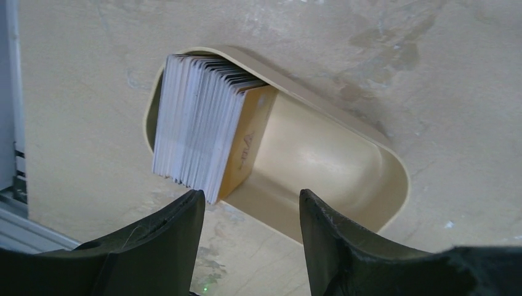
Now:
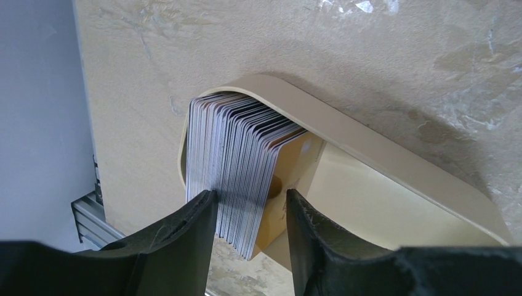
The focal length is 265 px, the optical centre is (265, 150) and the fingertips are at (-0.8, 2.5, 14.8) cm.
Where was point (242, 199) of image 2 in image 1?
[211, 143]
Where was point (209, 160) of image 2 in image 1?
[182, 110]
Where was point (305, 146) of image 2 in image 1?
[260, 100]
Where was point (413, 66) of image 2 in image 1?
[335, 43]
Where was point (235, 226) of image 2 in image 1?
[203, 170]
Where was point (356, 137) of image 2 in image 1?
[299, 91]
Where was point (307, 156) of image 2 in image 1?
[260, 112]
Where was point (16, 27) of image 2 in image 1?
out of view
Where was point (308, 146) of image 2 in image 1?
[262, 101]
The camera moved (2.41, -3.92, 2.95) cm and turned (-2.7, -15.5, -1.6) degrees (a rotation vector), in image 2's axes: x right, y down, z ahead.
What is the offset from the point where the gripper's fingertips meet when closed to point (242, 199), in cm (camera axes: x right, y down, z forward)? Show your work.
In image 1: (211, 143)
Lens distortion: small
With the camera's turn undone = (211, 143) rotated by (2.7, 15.5, 1.6) degrees = (284, 130)
Disparity in y = 130 - 199 = -69 px
Pixels from centre = 130 - 150 = -20 px
Depth = (focal length × move down - pixels from centre × move ahead) / disparity = (265 × (-3.92) - (-20) × 2.95) / (-69) = (-1038.8 - (-59)) / (-69) = -979.8 / (-69) = 14.2 cm
Right of the camera = (x - centre x) × depth / focal length = (242 - 265) × 14.2 / 265 = -1.2 cm
Down from the camera = (y - centre y) × depth / focal length = (199 - 150) × 14.2 / 265 = 2.6 cm
Offset = (right, down, depth) - fingertips = (-1.2, 2.6, 14.2) - (-0.8, 2.5, 14.8) = (-0.4, 0.1, -0.6) cm
Between the fingers? yes
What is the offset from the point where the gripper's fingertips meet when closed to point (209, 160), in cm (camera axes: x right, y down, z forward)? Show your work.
In image 1: (182, 110)
Lens distortion: small
With the camera's turn undone = (182, 110) rotated by (2.7, 15.5, 1.6) degrees = (257, 98)
Disparity in y = 98 - 160 = -62 px
Pixels from centre = 98 - 150 = -52 px
Depth = (focal length × move down - pixels from centre × move ahead) / disparity = (265 × (-3.92) - (-52) × 2.95) / (-62) = (-1038.8 - (-153.4)) / (-62) = -885.4 / (-62) = 14.3 cm
Right of the camera = (x - centre x) × depth / focal length = (209 - 265) × 14.3 / 265 = -3.0 cm
Down from the camera = (y - centre y) × depth / focal length = (160 - 150) × 14.3 / 265 = 0.5 cm
Offset = (right, down, depth) - fingertips = (-3.0, 0.5, 14.3) - (-0.8, 2.5, 14.8) = (-2.2, -2.0, -0.5) cm
Between the fingers? maybe
